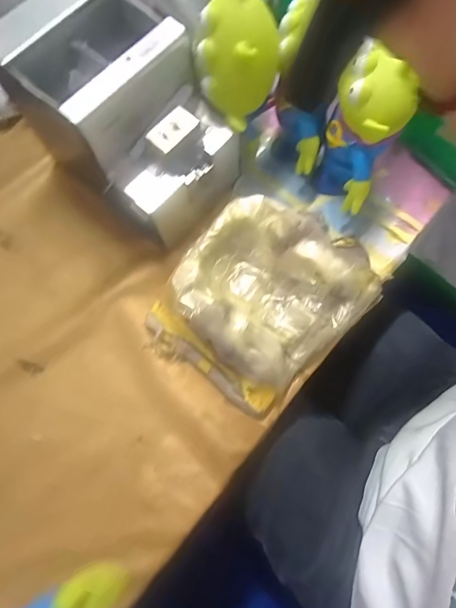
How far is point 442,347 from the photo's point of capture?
1.569ft

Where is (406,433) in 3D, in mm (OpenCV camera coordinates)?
(185, 135, 374)

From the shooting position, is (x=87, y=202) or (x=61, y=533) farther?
(x=87, y=202)

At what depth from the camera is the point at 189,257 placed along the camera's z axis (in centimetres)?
36.3

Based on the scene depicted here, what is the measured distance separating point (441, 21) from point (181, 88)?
231 millimetres

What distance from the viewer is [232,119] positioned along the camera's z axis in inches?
14.40

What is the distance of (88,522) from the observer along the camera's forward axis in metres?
0.335

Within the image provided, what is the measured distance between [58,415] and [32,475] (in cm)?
5.7

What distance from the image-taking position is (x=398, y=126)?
1.111 ft

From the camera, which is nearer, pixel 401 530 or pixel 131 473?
pixel 401 530

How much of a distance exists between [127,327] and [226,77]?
9.77 inches

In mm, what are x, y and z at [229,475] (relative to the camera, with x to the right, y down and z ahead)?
(2, 163, 346)

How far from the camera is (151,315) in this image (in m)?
0.382

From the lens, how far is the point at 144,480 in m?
0.347

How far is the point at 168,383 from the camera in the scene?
1.233 ft

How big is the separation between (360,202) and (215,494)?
31.7 cm

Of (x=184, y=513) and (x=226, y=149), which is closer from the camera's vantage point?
(x=184, y=513)

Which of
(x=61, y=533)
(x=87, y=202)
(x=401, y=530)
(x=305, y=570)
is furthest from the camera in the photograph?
(x=87, y=202)

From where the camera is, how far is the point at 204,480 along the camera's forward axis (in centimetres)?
34.5

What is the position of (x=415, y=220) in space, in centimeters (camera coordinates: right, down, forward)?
(21.0, -9.2, 41.7)

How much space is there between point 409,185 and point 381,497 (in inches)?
13.32

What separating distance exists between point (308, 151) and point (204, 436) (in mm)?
301

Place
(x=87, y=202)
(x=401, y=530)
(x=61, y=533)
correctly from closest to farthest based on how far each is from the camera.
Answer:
(x=401, y=530)
(x=61, y=533)
(x=87, y=202)
